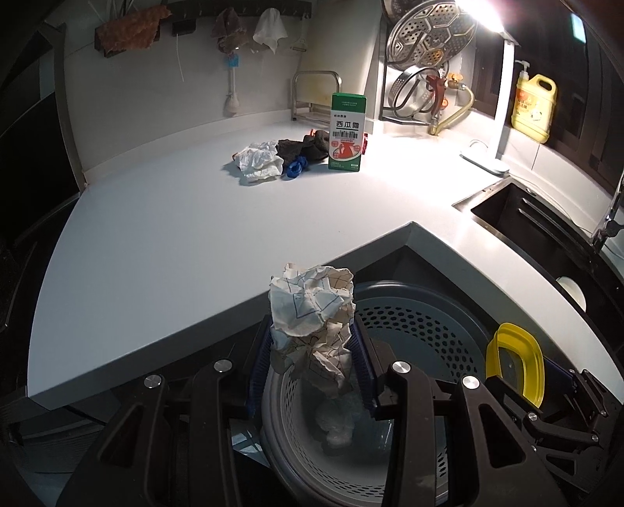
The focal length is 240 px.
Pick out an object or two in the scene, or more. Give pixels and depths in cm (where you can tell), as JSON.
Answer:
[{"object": "dark sink", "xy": [546, 234]}, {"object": "blue cap", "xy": [294, 167], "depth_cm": 33.4}, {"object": "perforated grey bin", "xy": [424, 332], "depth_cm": 30.0}, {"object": "dark rag", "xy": [304, 150], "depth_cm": 34.3}, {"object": "white counter", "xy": [176, 241], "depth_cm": 22.9}, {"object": "upright green-and-white carton", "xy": [346, 132], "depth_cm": 31.8}]

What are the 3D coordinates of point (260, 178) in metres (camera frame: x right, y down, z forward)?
(-0.072, -0.116, 0.317)

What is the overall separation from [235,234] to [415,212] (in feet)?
0.708

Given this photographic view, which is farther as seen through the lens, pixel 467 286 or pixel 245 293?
pixel 467 286

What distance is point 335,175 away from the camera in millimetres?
346

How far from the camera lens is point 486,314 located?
8.71 inches

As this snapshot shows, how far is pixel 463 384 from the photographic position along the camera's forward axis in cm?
6.0

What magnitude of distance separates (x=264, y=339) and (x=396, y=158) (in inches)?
17.94

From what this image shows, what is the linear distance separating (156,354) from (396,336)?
0.311 meters

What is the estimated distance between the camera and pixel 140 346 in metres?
0.140

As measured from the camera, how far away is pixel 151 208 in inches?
11.18

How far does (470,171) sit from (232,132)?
0.623 m

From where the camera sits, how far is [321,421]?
35.1 cm

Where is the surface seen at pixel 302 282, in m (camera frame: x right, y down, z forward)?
(-0.004, 0.009, 0.102)

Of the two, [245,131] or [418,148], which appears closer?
[418,148]

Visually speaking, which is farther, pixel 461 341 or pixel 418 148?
pixel 418 148

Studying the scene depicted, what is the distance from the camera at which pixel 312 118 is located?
2.008ft

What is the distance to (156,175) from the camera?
0.375 meters
